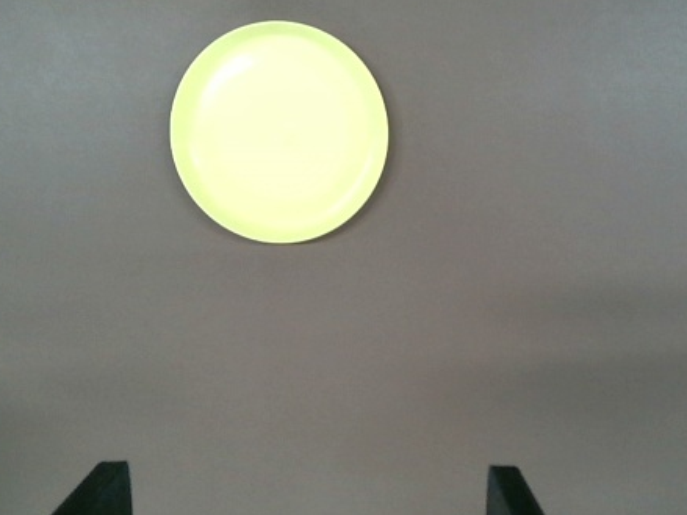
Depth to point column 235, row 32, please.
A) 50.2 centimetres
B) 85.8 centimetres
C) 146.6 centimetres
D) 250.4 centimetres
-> A) 50.2 centimetres
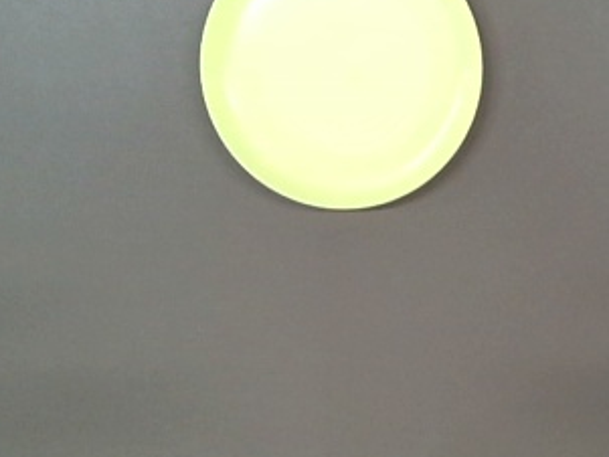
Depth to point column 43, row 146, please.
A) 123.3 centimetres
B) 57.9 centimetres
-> B) 57.9 centimetres
